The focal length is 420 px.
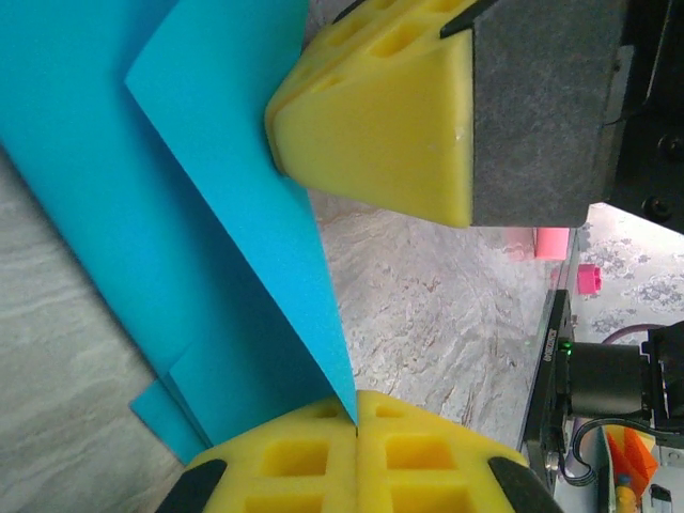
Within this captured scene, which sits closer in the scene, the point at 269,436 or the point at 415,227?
the point at 269,436

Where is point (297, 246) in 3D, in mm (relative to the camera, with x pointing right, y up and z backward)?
(-10, 2, -87)

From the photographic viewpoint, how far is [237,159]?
78mm

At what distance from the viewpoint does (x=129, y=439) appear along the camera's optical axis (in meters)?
0.066

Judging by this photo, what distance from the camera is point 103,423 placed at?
6.3 cm

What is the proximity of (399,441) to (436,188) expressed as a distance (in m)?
0.044

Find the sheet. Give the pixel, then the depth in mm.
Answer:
(192,267), 73 mm

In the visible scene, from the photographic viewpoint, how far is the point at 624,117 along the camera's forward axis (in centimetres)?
9.3

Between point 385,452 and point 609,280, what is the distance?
0.667 m

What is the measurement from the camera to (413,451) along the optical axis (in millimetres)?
71

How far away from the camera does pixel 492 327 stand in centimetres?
22.9

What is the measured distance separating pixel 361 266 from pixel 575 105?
6.9cm

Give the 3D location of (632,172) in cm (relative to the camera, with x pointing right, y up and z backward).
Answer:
(6.8, 2.0, -9.9)

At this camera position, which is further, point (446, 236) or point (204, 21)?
point (446, 236)

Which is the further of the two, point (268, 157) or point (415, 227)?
point (415, 227)

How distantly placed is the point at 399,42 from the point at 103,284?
66 millimetres

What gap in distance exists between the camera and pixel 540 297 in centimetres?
34.7

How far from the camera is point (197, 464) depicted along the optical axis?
0.204 ft
